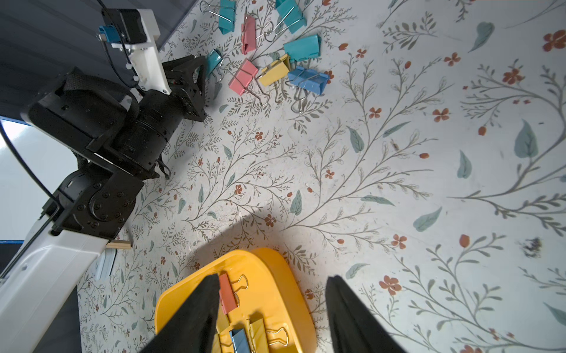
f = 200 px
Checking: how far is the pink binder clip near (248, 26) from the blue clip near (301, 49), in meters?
approx. 0.114m

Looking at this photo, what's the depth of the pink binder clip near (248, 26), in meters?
approx. 0.329m

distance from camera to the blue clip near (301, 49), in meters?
approx. 0.281m

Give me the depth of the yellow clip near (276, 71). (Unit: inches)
approx. 11.5in

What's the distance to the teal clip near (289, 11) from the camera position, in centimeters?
approx. 26.8cm

